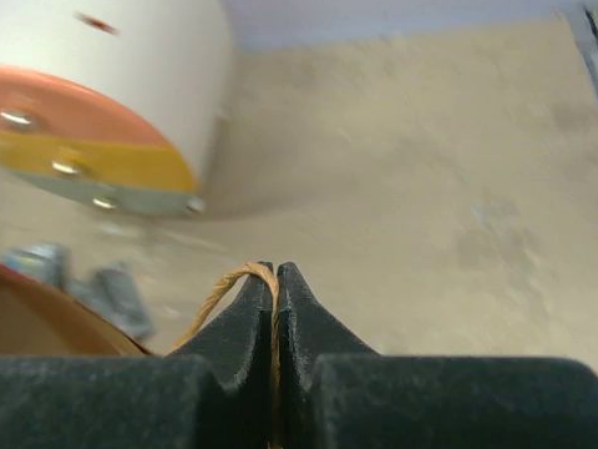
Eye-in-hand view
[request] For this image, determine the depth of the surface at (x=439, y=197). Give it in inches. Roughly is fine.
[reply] About 22 in.
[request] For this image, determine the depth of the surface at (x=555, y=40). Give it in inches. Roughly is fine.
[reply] About 24 in.
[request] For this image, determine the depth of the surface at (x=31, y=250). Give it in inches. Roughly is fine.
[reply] About 23 in.
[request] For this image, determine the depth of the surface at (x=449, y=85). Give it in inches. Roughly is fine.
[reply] About 24 in.
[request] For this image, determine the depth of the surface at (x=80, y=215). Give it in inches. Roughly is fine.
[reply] About 23 in.
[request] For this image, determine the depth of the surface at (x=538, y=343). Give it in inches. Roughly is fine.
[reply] About 19 in.
